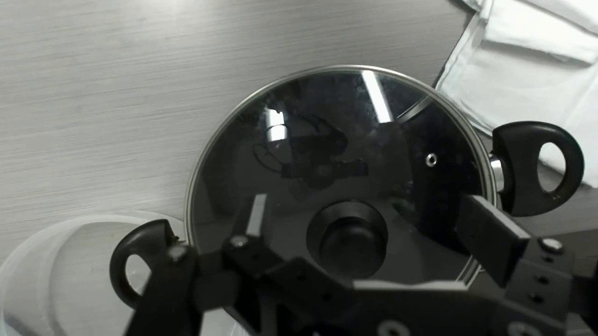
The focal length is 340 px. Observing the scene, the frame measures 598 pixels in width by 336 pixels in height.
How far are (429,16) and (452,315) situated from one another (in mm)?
324

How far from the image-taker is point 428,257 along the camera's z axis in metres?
0.278

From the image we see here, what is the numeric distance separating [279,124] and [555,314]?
0.197 meters

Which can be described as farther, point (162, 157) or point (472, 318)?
point (162, 157)

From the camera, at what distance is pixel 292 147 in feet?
0.830

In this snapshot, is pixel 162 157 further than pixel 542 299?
Yes

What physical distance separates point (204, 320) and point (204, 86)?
0.891ft

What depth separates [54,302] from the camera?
400 mm

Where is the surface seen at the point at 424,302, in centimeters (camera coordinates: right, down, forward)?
(3.4, 3.6, 9.2)

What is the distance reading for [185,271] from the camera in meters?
0.101

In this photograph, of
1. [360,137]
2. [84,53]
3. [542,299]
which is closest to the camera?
[542,299]

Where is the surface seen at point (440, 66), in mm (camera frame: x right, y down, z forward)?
(144, -105, 350)

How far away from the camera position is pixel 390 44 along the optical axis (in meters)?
0.343

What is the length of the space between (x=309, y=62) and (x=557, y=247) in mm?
277

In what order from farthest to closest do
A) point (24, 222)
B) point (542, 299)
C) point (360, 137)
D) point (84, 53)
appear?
point (24, 222)
point (84, 53)
point (360, 137)
point (542, 299)

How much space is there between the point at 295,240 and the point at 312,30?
0.205m

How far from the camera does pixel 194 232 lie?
0.275m

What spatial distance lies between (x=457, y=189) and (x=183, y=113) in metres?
0.267

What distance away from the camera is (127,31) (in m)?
0.332

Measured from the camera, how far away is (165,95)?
0.348m

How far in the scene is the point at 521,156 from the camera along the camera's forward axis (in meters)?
0.266

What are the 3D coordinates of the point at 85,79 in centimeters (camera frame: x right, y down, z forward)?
(-21.2, -8.9, 34.1)

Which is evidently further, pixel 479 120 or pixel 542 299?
pixel 479 120
